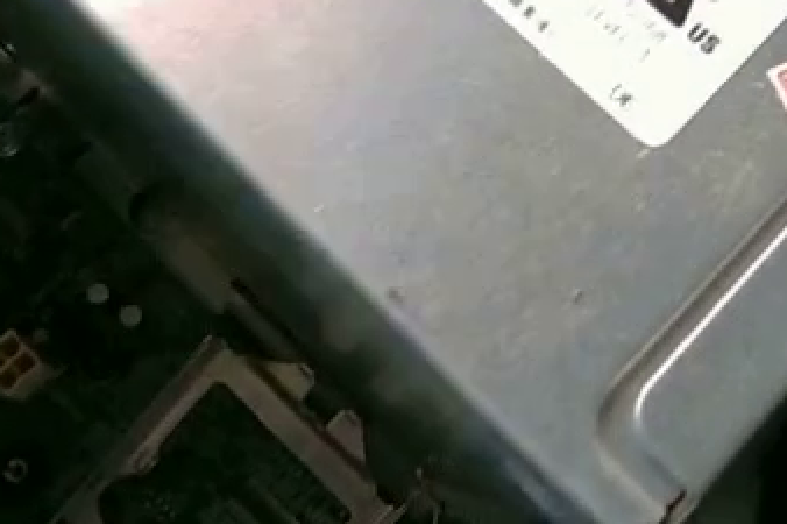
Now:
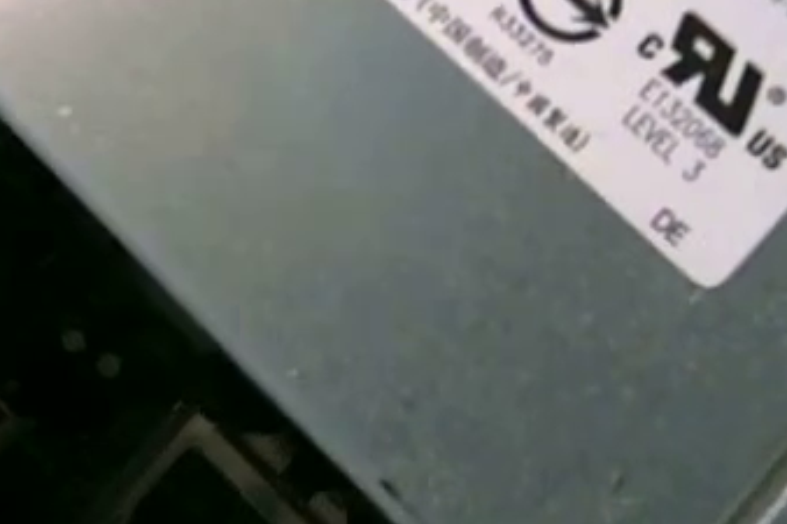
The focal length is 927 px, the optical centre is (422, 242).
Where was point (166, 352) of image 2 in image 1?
[183, 306]
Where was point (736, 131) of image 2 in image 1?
[678, 23]
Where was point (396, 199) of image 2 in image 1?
[401, 74]
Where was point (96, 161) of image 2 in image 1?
[158, 44]
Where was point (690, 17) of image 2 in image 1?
out of view
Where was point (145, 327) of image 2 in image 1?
[163, 282]
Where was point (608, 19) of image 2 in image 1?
out of view
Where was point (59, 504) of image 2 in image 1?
[83, 447]
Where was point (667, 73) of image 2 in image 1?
out of view
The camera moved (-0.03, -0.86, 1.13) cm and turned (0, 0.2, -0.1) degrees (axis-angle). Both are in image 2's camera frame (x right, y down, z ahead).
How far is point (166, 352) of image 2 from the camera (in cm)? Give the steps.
In image 1: (183, 306)
Lens distortion: small
With the camera's turn undone = (183, 306) rotated by (0, -0.2, 0.1) degrees = (179, 306)
Disparity in y = 306 - 352 = -46 px
Pixels from centre = 306 - 242 = 64 px
Depth = (focal length × move down - pixels from centre × move ahead) / disparity = (927 × (-0.86) - 64 × 1.13) / (-46) = (-797.22 - 72.32) / (-46) = -869.54 / (-46) = 18.9 cm
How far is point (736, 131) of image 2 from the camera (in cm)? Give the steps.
In image 1: (678, 23)
Lens distortion: small
With the camera's turn undone = (678, 23) rotated by (0, -0.2, 0.1) degrees = (675, 24)
Disparity in y = 24 - 131 = -107 px
Pixels from centre = 24 - 242 = -218 px
Depth = (focal length × move down - pixels from centre × move ahead) / disparity = (927 × (-0.86) - (-218) × 1.13) / (-107) = (-797.22 - (-246.34)) / (-107) = -550.88 / (-107) = 5.1 cm
